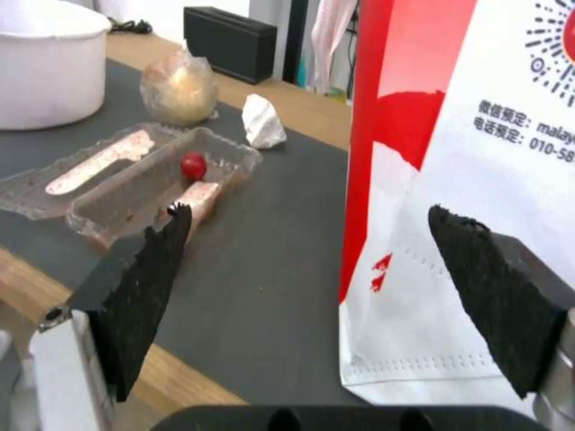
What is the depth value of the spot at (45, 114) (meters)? 0.369 meters
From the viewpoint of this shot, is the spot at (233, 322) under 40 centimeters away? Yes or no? yes
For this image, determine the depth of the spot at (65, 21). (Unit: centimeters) 46.8 centimeters
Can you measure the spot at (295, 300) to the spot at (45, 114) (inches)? 14.6 inches
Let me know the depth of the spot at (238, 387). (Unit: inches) 8.0 inches
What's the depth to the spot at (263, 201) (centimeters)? 35.9 centimeters
